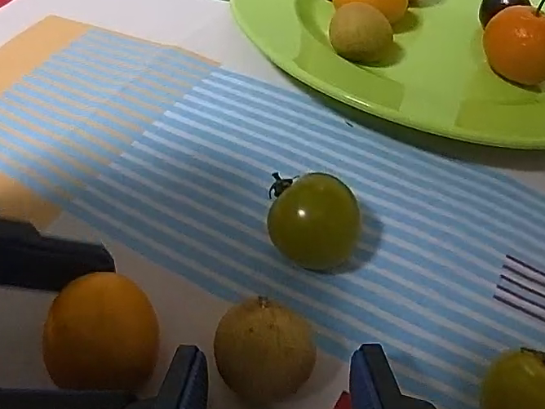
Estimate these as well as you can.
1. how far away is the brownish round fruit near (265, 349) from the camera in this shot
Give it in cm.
11.5 cm.
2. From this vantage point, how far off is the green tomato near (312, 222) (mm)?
141 mm.
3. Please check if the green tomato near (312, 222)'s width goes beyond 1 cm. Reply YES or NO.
YES.
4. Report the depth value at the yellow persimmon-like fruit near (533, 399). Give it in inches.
4.2 in.
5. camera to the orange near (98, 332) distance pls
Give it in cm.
11.2 cm.
